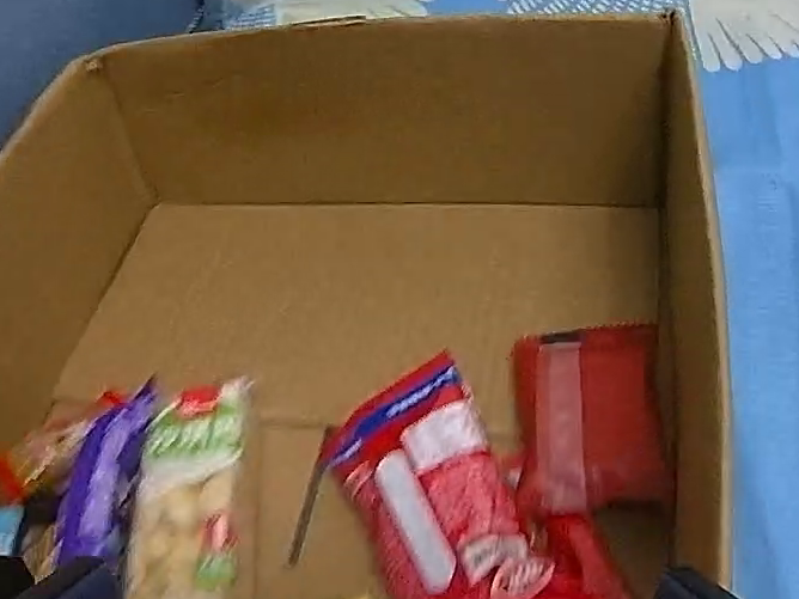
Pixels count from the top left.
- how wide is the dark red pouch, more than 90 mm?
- nope
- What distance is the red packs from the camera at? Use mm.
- Around 275 mm.
